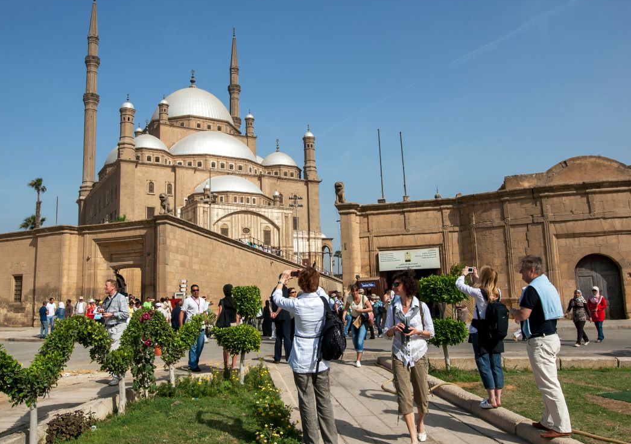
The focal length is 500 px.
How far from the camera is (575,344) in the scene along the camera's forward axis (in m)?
11.6

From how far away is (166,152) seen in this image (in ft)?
189

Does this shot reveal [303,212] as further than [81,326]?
Yes

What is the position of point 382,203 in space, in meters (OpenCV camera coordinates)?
(2.81, -0.77, 21.05)

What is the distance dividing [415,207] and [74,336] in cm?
1710

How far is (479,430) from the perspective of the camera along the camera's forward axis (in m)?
5.09

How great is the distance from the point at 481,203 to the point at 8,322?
20845 mm

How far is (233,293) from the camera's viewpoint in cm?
728

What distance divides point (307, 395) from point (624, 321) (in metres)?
17.1

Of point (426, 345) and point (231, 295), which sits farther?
point (231, 295)

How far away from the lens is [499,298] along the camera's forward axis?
5790 mm

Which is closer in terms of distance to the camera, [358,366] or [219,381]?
[219,381]

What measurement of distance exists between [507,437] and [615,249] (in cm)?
1666

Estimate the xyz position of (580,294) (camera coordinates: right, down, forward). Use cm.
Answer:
(611, 168, 1162)

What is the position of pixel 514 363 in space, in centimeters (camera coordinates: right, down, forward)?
(320, 227, 808)

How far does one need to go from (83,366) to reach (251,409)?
633 centimetres

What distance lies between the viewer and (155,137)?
61.4 metres

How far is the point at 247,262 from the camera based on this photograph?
27.7 metres

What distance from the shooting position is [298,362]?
4.37 m

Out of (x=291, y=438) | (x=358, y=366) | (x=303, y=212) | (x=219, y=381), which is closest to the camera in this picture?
(x=291, y=438)

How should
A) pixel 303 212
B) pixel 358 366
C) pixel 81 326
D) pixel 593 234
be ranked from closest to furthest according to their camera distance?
pixel 81 326 → pixel 358 366 → pixel 593 234 → pixel 303 212

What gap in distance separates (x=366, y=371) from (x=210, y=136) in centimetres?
5597

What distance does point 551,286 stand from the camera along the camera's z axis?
14.8 ft
